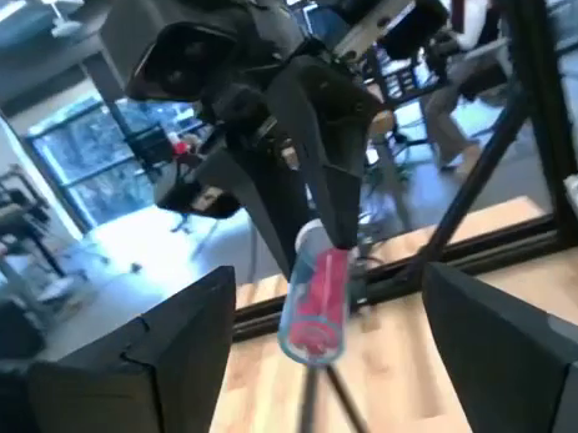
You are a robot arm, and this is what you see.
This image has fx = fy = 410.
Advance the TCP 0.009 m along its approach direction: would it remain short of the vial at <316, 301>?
Yes
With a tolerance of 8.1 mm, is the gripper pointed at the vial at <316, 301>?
No
